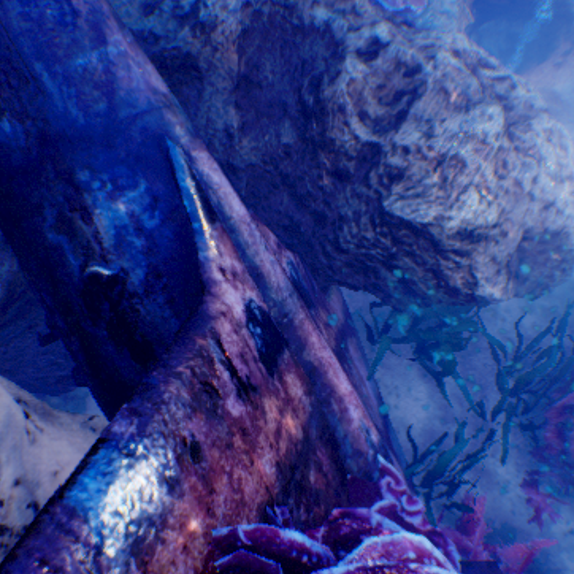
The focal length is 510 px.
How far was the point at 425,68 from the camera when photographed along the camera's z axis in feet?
12.2

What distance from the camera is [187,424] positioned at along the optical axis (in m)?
1.96

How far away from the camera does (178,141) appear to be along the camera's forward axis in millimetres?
3029

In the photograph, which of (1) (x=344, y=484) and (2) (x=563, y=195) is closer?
(1) (x=344, y=484)

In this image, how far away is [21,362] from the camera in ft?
15.5

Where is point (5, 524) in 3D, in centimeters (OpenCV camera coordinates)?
(-152, 128, 257)

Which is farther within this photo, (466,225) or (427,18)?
(427,18)

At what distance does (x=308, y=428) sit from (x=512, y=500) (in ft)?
11.5

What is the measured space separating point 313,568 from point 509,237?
8.72 ft

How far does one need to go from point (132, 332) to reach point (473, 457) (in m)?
3.72

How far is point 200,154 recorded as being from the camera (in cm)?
313

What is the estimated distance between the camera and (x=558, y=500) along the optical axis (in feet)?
16.4

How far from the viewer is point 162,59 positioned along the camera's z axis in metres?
3.75

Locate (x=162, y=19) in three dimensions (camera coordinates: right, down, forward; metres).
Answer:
(-0.85, -1.78, 3.71)

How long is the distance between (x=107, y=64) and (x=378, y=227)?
1.96 metres

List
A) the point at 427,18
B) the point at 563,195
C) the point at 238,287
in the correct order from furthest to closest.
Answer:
the point at 427,18 > the point at 563,195 > the point at 238,287

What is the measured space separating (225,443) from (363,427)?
1393 millimetres

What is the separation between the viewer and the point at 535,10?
7754 millimetres

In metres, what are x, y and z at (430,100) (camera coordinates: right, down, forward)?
(0.98, -1.25, 3.70)

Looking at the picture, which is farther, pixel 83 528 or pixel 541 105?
pixel 541 105

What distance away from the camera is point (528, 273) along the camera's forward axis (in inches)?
154

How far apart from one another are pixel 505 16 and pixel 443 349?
606cm

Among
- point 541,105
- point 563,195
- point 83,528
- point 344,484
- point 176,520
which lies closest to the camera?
point 83,528
